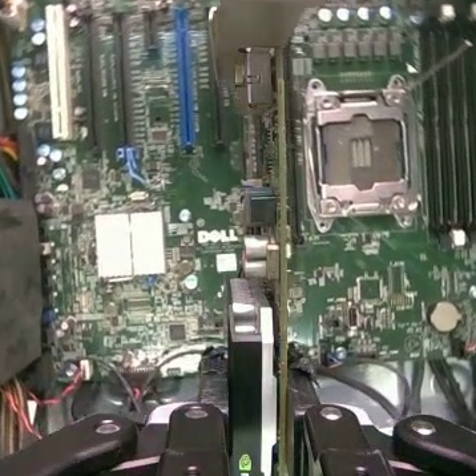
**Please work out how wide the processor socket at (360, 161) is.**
From the image, the width of the processor socket at (360, 161) is estimated at 76 millimetres.

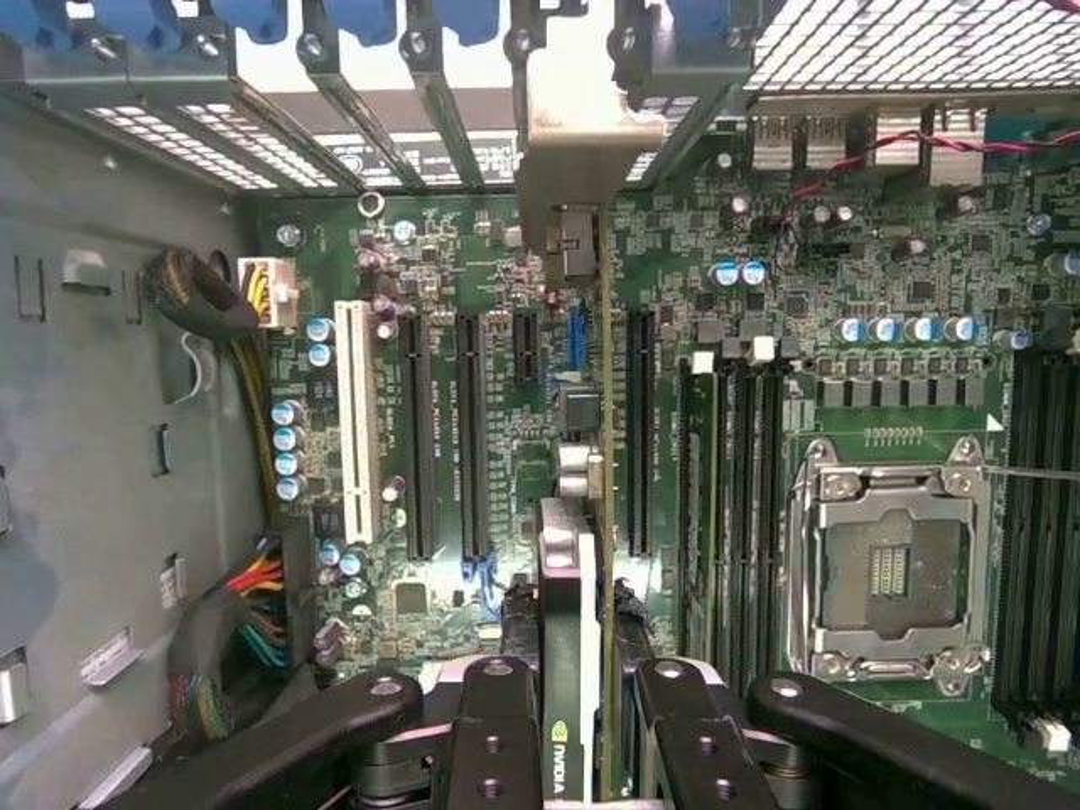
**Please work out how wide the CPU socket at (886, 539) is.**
From the image, the width of the CPU socket at (886, 539) is estimated at 77 millimetres.

